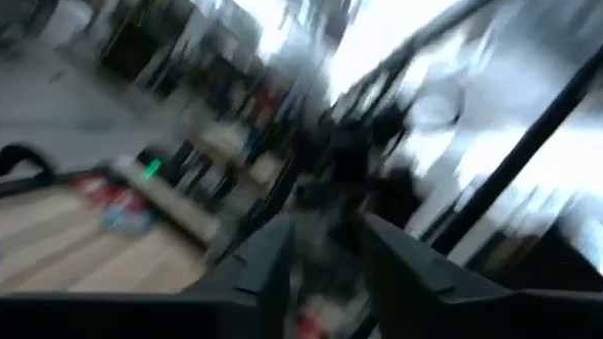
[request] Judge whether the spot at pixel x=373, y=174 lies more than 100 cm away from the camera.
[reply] nope
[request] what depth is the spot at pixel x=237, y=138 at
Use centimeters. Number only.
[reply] 246
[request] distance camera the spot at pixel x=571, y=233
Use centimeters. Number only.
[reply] 243
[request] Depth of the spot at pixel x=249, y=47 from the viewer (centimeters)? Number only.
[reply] 483
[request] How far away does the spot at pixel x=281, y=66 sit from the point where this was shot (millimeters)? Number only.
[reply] 4664
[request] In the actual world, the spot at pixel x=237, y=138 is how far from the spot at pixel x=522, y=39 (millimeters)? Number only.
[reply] 2982
